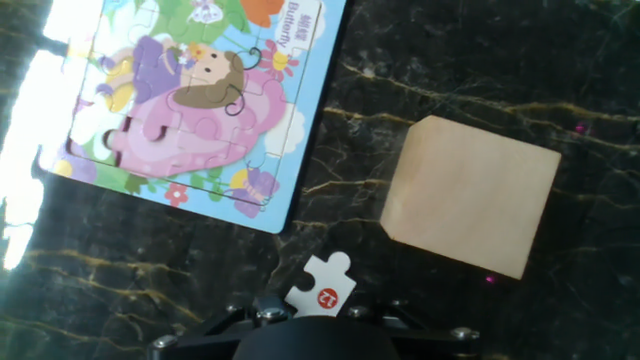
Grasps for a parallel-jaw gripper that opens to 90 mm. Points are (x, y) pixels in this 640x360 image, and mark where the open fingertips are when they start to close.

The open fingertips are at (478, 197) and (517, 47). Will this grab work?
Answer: No

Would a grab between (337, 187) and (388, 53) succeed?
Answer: No

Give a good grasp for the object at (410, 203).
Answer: [[455, 108], [464, 280]]

